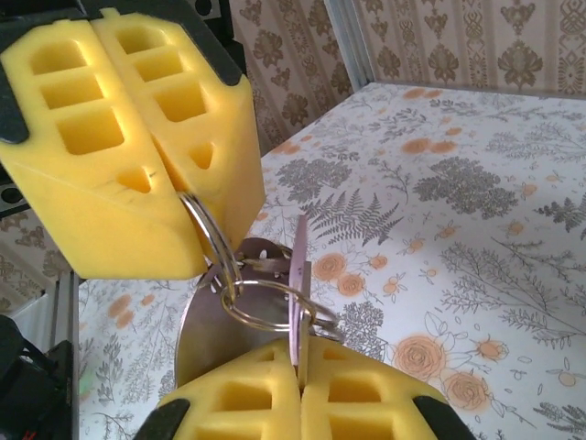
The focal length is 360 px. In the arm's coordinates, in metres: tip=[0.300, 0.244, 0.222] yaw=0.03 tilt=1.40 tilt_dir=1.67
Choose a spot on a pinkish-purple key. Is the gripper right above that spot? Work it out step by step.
Pinkish-purple key: at (299, 270)
Where the gripper would land: (300, 356)
Gap right in the picture ≈ 0.008 m
Gap up in the picture ≈ 0.010 m
Picture right, in the arm's axes = (cos(yaw), sin(yaw)) = (cos(0.03), sin(0.03)) = (1.000, 0.030)
Picture up, in the arm's axes = (-sin(yaw), cos(yaw)) = (-0.030, 1.000)
Move = gap right × picture right + gap up × picture up = 0.008 × (1.000, 0.030) + 0.010 × (-0.030, 1.000) = (0.008, 0.010) m
New position = tip + move = (0.300, 0.244) + (0.008, 0.010) = (0.308, 0.254) m
Length of the move = √(0.008² + 0.010²) = 0.013 m
Lined up (within 0.02 m)? 0.013 < 0.02, so yes
